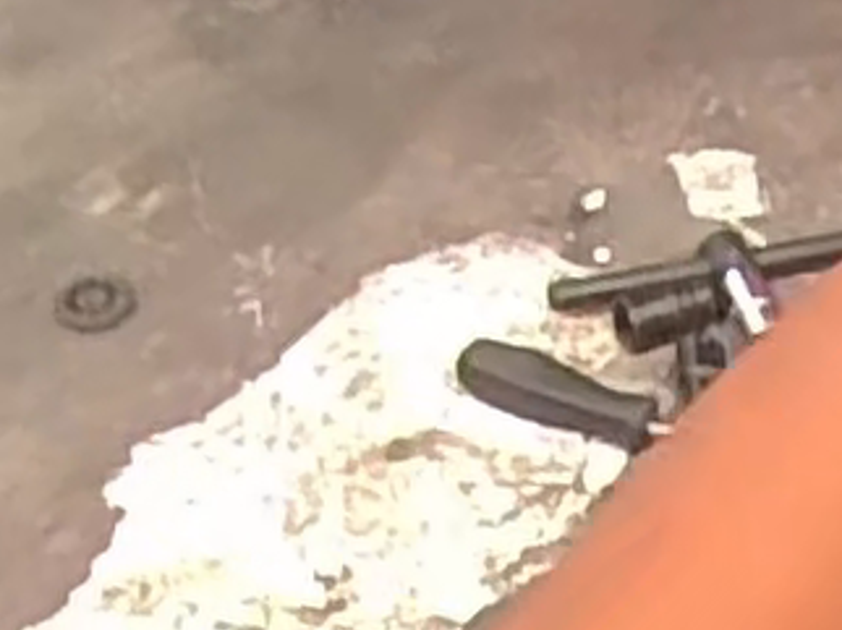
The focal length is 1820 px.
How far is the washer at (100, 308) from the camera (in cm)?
79.4
